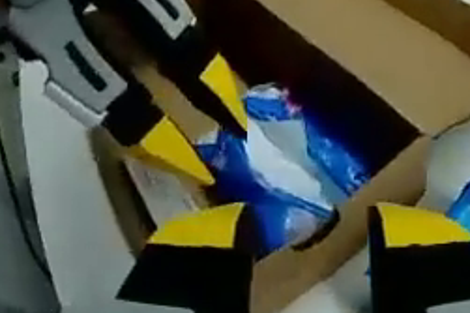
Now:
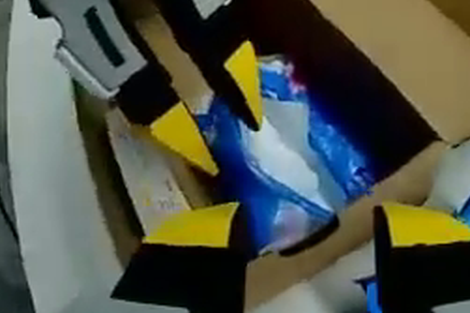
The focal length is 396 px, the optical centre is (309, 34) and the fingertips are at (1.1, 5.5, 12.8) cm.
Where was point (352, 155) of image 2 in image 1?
[350, 162]
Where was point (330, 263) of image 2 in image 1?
[343, 263]
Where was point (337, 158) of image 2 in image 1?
[336, 166]
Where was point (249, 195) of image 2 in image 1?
[258, 204]
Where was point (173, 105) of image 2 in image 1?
[158, 121]
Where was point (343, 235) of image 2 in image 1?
[346, 229]
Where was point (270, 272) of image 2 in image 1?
[283, 270]
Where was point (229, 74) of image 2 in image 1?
[207, 86]
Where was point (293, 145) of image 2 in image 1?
[294, 158]
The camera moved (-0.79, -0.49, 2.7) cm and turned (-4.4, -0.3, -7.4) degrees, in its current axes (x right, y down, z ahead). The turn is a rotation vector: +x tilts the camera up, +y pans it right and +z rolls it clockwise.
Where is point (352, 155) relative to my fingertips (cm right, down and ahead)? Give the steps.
Same point in image 1: (350, 162)
Lens distortion: small
Without the rotation = (350, 162) rotated by (4.4, 0.3, 7.4) degrees = (337, 134)
Parallax in y = 134 - 155 = -21 px
Pixels from centre = 134 - 34 = 100 px
Depth = (focal length * move down - pixels from centre * move ahead) / parallax = (396 * (-0.49) - 100 * 2.7) / (-21) = (-194.04 - 270) / (-21) = -464.04 / (-21) = 22.1 cm
Right of the camera ≈ 2.5 cm
Down from the camera ≈ 7.0 cm
From the fingertips = (right, down, depth) - fingertips = (2.5, 7.0, 22.1) - (1.1, 5.5, 12.8) = (1.4, 1.5, 9.3) cm
Is that point where the fingertips would close? no
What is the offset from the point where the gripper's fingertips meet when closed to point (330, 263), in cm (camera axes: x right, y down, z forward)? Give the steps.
Same point in image 1: (343, 263)
Lens distortion: large, but it has little effect on this depth
Without the rotation = (343, 263) rotated by (4.4, 0.3, 7.4) degrees = (317, 227)
Parallax in y = 227 - 263 = -36 px
Pixels from centre = 227 - 34 = 193 px
Depth = (focal length * move down - pixels from centre * move ahead) / parallax = (396 * (-0.49) - 193 * 2.7) / (-36) = (-194.04 - 521.1) / (-36) = -715.14 / (-36) = 19.9 cm
Right of the camera ≈ 1.2 cm
Down from the camera ≈ 13.1 cm
From the fingertips = (right, down, depth) - fingertips = (1.2, 13.1, 19.9) - (1.1, 5.5, 12.8) = (0.1, 7.6, 7.1) cm
Is that point where the fingertips would close? no
